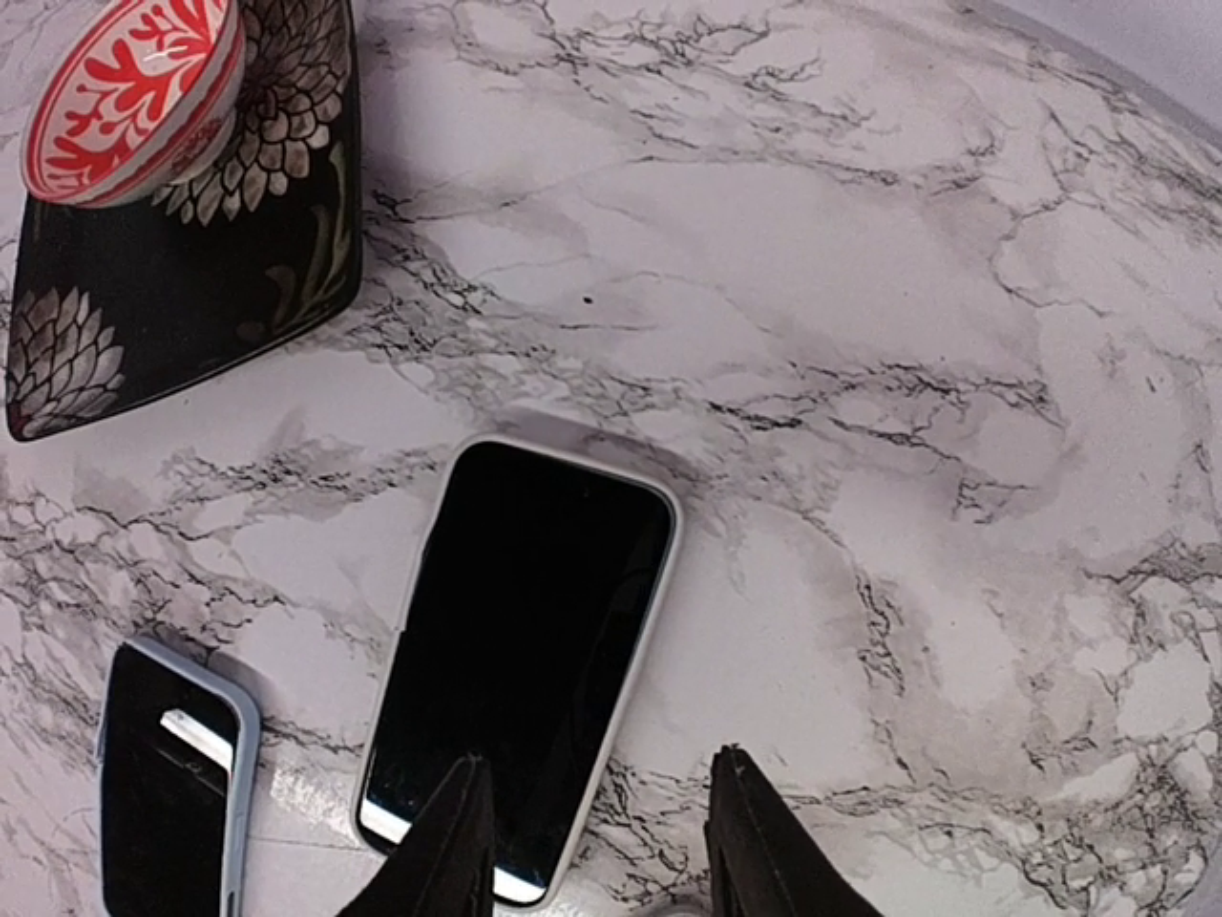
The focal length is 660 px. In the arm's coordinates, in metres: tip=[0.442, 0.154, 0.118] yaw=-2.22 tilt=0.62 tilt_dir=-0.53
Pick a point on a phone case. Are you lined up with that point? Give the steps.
Phone case: pixel (659, 488)
Going straight down, the gripper lands at: (628, 679)
Error right in the picture ≈ 0.010 m
Error up in the picture ≈ 0.056 m
Picture right, in the arm's axes = (cos(yaw), sin(yaw)) = (cos(-2.22), sin(-2.22)) = (-0.605, -0.797)
Picture up, in the arm's axes = (-sin(yaw), cos(yaw)) = (0.797, -0.605)
Move = error right × picture right + error up × picture up = 0.010 × (-0.605, -0.797) + 0.056 × (0.797, -0.605) = (0.039, -0.042) m
New position = tip + move = (0.442, 0.154) + (0.039, -0.042) = (0.481, 0.112) m
Distance to move = √(0.039² + (-0.042)²) = 0.057 m
Lined up (within 0.02 m)? 0.057 ≥ 0.02, so no
